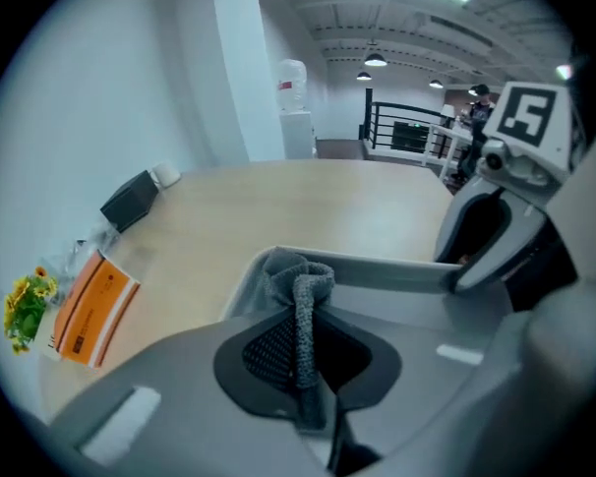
Q: Given the grey cloth at pixel (301, 281) and the spot at (303, 238), return the one closer to the camera. Tell me briefly.
A: The grey cloth at pixel (301, 281).
Q: Which one is closer to the lens, the spot at (425, 195) or the spot at (300, 138), in this image? Tell me briefly.
A: The spot at (425, 195), it seems.
Q: Can you tell how far the spot at (331, 187) is from the camera? Answer in a sentence.
A: That's 26.4cm.
Q: What's the straight distance from the spot at (270, 118) over to the grey cloth at pixel (301, 281)? Tell me briefly.
A: Around 129.4cm.
Q: How far does the spot at (272, 290) lie from the point of view of this shot? Tell me briefly.
A: Around 11.7cm.
